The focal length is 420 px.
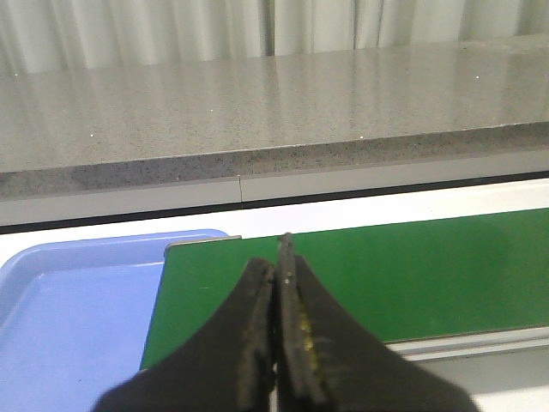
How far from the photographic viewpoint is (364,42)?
1.13 metres

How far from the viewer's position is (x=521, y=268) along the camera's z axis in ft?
1.21

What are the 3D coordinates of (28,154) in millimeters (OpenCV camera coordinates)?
(-352, -46, 606)

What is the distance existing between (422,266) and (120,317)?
0.997 feet

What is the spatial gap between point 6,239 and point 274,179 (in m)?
0.38

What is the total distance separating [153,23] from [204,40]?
13.0cm

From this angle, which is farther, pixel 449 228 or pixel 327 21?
pixel 327 21

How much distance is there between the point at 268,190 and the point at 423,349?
34.4 cm

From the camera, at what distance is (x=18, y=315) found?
1.461 feet

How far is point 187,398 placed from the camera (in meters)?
0.06

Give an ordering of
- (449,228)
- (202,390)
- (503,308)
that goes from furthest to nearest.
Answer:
(449,228) > (503,308) > (202,390)

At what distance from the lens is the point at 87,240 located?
20.11 inches

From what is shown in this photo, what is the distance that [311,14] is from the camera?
109.3 cm

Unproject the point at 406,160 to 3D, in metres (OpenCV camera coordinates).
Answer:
(0.189, -0.039, 0.607)

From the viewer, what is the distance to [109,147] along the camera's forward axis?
614 millimetres

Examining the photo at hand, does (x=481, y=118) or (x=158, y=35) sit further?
(x=158, y=35)

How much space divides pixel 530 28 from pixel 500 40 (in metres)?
0.19

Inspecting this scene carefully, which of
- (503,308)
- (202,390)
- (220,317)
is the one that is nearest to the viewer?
(202,390)

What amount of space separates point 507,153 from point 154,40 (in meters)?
0.86

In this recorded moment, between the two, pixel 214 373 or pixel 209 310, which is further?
pixel 209 310

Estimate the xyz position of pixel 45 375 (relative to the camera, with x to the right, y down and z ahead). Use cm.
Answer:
(-20.5, 16.9, 37.9)

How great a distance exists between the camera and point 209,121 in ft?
2.28

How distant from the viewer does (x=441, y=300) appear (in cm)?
34.1
